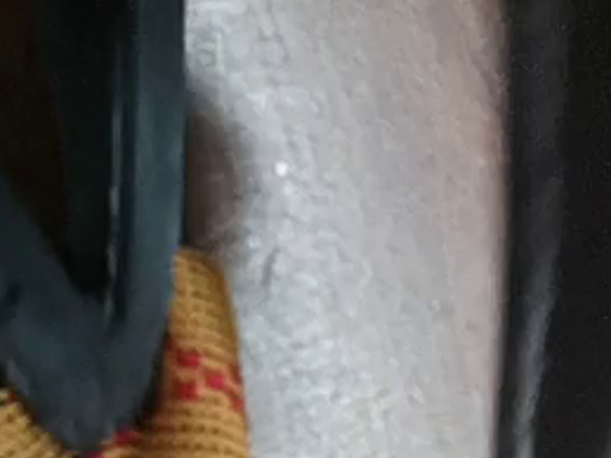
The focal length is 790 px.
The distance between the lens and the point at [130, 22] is 85 mm.
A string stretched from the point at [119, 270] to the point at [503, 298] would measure 68 mm.
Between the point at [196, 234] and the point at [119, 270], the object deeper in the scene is the point at [196, 234].
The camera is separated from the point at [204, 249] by 108 mm.
